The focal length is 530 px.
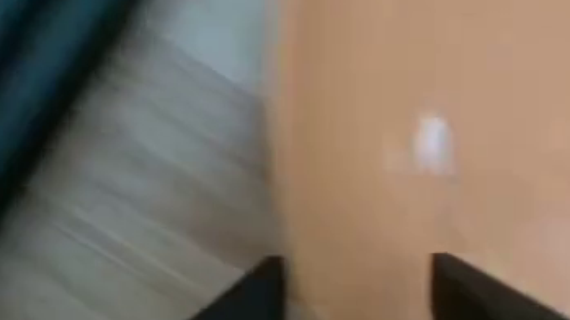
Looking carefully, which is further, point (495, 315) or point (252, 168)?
point (252, 168)

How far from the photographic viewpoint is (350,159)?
123 millimetres

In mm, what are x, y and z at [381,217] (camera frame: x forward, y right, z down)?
(123, 23, 14)

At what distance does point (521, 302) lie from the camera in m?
0.078

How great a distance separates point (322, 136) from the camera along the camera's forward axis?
0.123 meters

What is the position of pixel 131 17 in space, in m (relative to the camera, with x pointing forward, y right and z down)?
(0.130, -0.036, -0.034)

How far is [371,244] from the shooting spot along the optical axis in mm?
123

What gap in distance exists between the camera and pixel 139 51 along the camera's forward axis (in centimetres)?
13.0

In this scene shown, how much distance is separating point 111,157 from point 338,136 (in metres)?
0.054

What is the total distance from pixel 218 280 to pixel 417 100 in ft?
0.211

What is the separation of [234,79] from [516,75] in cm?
6.9

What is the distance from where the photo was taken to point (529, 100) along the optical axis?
0.422ft

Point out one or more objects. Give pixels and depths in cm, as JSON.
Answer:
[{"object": "plate", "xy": [549, 100], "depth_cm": 12.9}]

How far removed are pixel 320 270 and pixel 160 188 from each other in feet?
0.140

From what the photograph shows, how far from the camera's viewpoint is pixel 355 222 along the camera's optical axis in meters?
0.122

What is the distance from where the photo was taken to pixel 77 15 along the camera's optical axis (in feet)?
0.397
